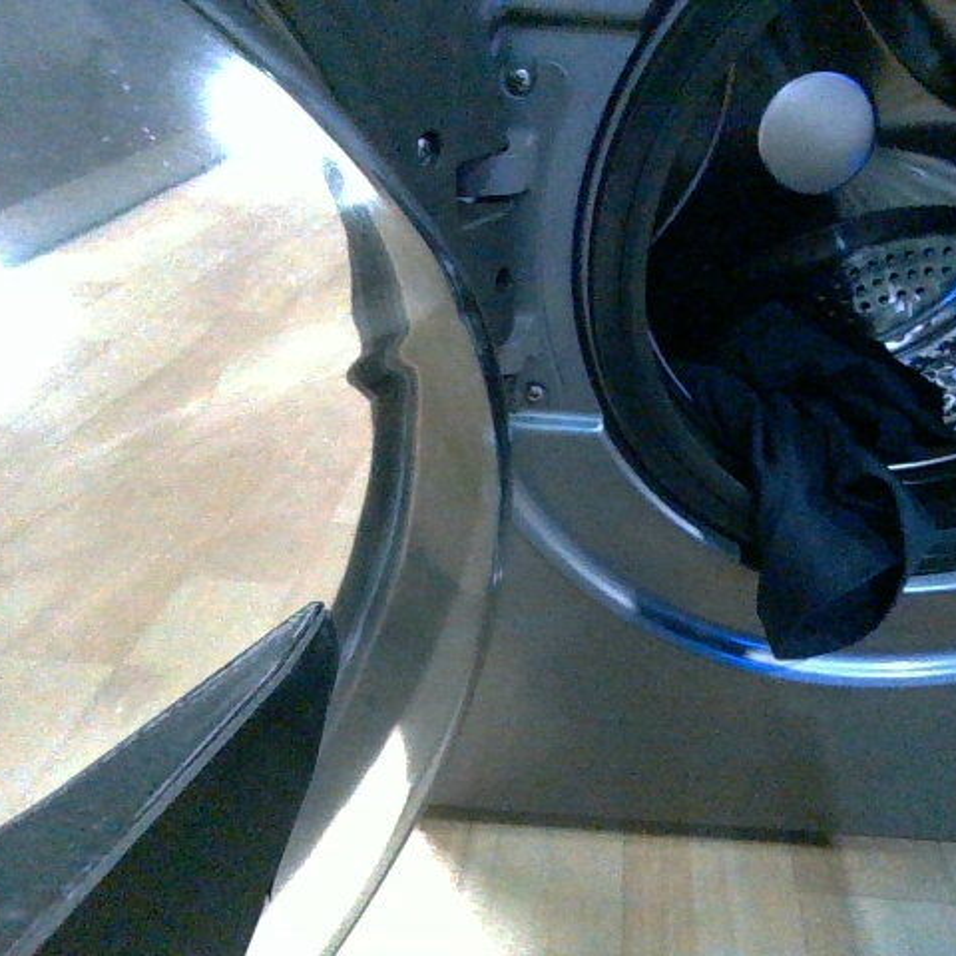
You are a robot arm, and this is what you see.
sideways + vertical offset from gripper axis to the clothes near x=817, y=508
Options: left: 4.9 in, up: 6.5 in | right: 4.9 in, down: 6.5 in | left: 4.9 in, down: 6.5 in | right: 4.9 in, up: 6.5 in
right: 4.9 in, down: 6.5 in

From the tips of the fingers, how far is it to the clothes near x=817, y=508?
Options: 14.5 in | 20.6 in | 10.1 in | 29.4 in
14.5 in

